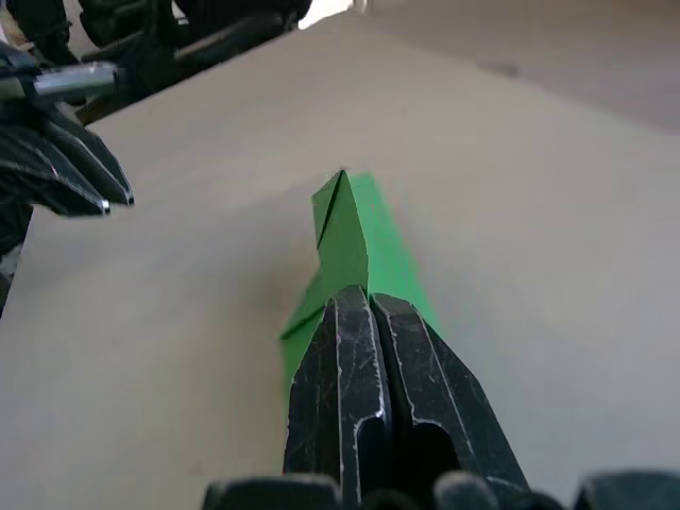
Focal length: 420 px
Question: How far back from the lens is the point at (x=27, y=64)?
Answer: 168 mm

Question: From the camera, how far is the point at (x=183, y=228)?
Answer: 272 mm

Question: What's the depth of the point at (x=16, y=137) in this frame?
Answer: 158 mm

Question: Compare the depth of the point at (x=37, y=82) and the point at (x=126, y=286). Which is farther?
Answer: The point at (x=126, y=286)

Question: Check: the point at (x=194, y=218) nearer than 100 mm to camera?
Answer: No

